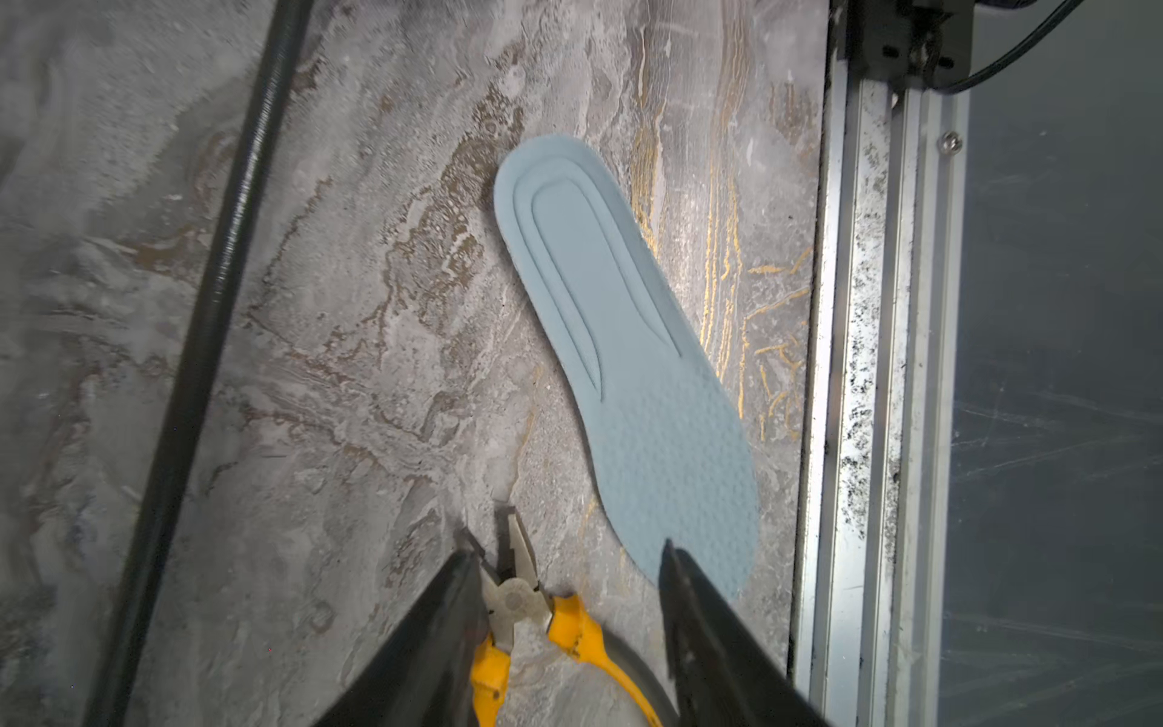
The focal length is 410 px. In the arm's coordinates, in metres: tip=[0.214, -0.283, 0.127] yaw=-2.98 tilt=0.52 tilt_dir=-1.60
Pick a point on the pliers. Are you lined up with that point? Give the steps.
Pliers: pixel (515, 597)
Where the gripper would land: (548, 456)
Error right in the image ≈ -0.017 m
Error up in the image ≈ -0.058 m
Image right, in the arm's axes = (cos(yaw), sin(yaw)) = (cos(-2.98), sin(-2.98)) = (-0.987, -0.161)
Image up, in the arm's axes = (-sin(yaw), cos(yaw)) = (0.161, -0.987)
Move = error right × image right + error up × image up = -0.017 × (-0.987, -0.161) + (-0.058) × (0.161, -0.987) = (0.007, 0.060) m
Goal = tip + move = (0.214, -0.283) + (0.007, 0.060) = (0.221, -0.223) m
Length of the move = √(0.007² + 0.060²) = 0.060 m
Lined up (within 0.02 m)? 0.060 ≥ 0.02, so no
